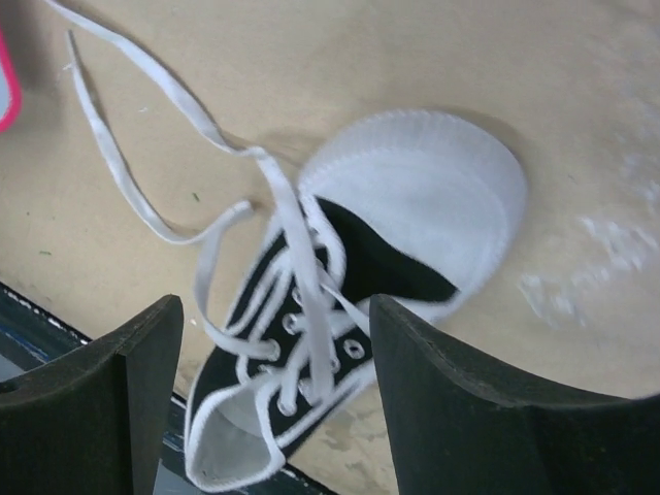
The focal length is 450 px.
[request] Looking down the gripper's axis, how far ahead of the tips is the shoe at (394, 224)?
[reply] Looks like 40 mm.
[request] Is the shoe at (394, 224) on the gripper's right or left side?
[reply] From what I can see, right.
